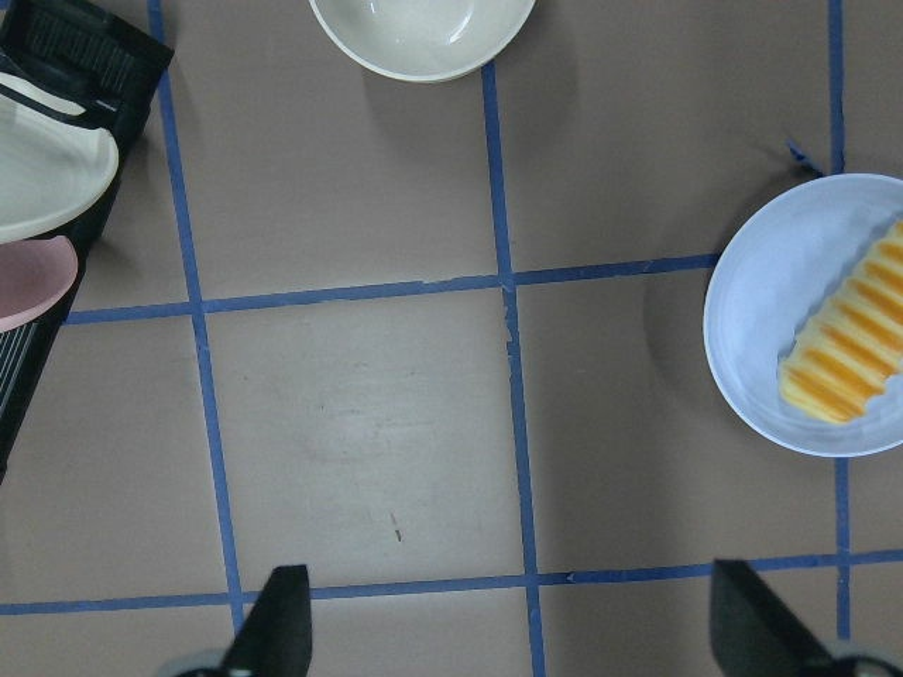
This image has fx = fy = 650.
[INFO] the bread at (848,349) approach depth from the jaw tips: 28.7 centimeters
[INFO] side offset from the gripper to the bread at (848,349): 25.1 centimeters to the right
